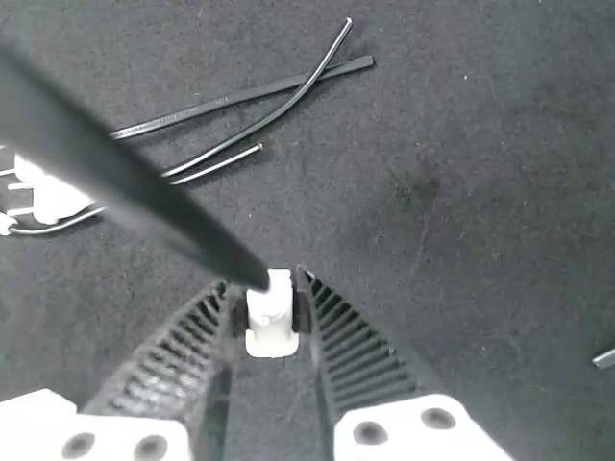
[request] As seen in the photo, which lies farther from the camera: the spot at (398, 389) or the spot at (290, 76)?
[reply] The spot at (290, 76) sits farther back.
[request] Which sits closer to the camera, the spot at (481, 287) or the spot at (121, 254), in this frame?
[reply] That's the spot at (481, 287).
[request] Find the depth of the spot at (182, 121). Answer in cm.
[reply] Roughly 20.4 centimeters from the viewpoint.
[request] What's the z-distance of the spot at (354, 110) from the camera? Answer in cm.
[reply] Around 18.9 centimeters.
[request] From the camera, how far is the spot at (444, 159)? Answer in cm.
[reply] That's 17.9 centimeters.
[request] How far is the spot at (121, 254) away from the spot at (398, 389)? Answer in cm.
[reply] I'd say 15.5 centimeters.
